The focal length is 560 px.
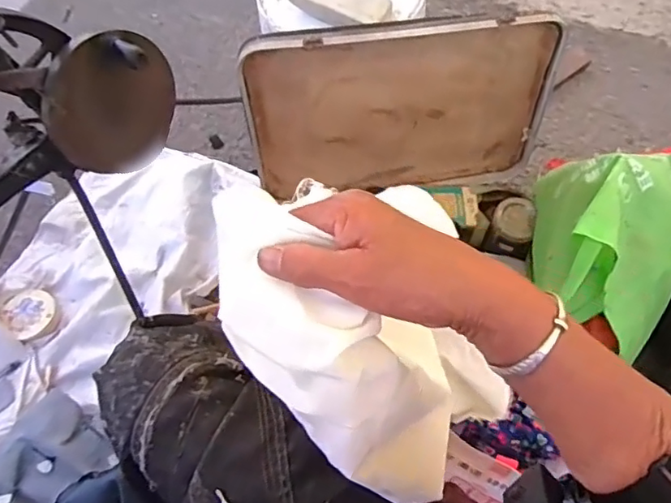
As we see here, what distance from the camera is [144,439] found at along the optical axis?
0.495m

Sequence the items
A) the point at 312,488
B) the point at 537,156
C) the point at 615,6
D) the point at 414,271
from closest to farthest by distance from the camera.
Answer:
the point at 414,271 < the point at 312,488 < the point at 537,156 < the point at 615,6

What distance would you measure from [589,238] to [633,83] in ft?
2.634

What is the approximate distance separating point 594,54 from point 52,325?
137.5 cm

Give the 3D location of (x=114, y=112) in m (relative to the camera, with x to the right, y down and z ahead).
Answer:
(-0.277, -0.174, 0.722)

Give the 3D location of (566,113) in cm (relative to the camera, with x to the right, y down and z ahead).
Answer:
(53.4, -31.7, 128.1)

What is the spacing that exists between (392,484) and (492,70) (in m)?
0.723

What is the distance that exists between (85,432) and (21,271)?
47.3 centimetres

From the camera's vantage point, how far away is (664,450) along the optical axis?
27.5cm

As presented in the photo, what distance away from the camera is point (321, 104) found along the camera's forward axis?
2.985 feet

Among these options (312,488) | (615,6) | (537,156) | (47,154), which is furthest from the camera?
(615,6)

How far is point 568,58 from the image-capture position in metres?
1.337

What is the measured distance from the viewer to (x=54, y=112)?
664 millimetres

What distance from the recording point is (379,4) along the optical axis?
847mm

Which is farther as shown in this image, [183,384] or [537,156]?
[537,156]

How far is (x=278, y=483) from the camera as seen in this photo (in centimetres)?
46.9

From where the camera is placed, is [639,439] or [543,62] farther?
[543,62]

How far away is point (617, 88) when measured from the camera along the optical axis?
1.308 metres

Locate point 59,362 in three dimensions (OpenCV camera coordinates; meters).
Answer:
(-0.537, 0.217, 1.111)

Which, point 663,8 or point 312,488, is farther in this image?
point 663,8

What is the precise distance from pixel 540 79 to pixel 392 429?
0.748 metres

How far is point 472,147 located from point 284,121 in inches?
13.96

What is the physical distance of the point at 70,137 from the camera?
2.280 feet
